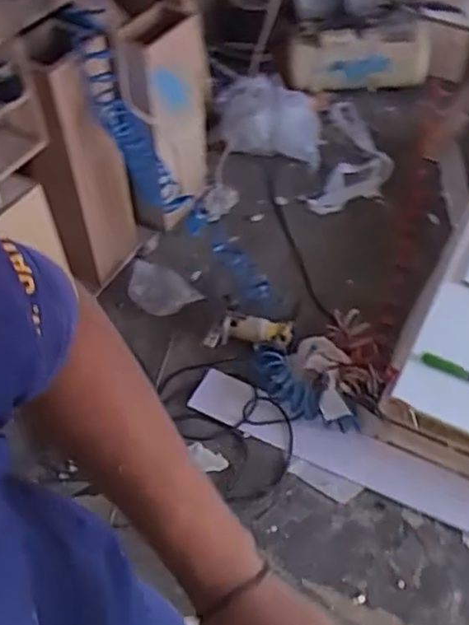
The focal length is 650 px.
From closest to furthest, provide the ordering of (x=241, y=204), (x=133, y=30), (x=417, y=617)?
(x=417, y=617) → (x=133, y=30) → (x=241, y=204)

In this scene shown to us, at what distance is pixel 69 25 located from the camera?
1439mm

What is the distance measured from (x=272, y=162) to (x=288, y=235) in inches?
14.83

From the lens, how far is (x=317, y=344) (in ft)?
5.543

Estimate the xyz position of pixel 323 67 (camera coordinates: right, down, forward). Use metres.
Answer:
(0.339, -0.930, 2.460)

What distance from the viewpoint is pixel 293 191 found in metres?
2.350

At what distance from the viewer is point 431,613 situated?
1327 mm

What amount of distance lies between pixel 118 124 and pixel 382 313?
87.2 cm

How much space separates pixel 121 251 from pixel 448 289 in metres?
0.894

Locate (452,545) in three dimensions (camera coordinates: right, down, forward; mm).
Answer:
(480, 515, 1411)

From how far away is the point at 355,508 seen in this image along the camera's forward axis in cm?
148.0

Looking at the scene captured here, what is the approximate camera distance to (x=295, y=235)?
2095 millimetres

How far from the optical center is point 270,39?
8.088ft

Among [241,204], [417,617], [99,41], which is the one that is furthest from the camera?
[241,204]

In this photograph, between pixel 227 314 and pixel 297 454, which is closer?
pixel 297 454

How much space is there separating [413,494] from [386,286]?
611mm

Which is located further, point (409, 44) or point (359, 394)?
point (409, 44)

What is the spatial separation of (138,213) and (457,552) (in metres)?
1.171

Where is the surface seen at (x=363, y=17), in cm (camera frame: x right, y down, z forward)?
(44.4, -101.2, 221.1)

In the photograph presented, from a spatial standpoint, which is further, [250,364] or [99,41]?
[250,364]

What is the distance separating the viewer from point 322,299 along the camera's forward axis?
1896 millimetres

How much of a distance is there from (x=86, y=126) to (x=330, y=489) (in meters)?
1.012

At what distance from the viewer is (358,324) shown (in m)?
1.709
